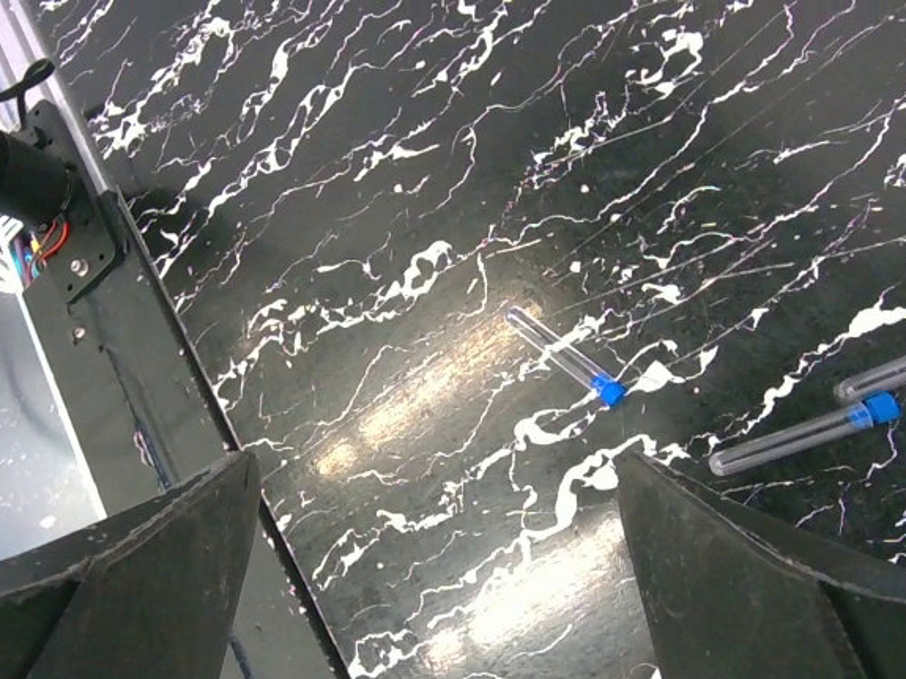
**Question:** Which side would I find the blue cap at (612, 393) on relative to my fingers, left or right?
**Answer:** right

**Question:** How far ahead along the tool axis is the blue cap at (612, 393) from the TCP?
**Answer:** 134 millimetres

